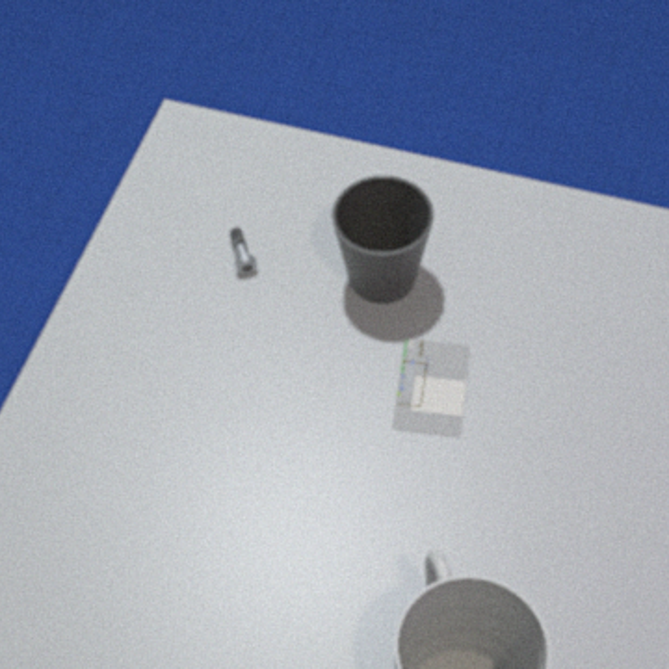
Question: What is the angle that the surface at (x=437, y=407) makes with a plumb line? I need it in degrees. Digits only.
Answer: 90

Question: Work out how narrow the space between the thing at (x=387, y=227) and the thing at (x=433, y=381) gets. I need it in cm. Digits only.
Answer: 3.8

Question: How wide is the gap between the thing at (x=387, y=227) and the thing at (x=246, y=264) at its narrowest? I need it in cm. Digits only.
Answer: 7.6

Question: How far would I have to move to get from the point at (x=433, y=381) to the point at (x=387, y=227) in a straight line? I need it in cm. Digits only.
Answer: 14.2

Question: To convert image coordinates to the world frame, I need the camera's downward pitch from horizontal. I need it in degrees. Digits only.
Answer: 57

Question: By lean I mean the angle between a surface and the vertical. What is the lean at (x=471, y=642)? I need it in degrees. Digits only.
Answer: 5

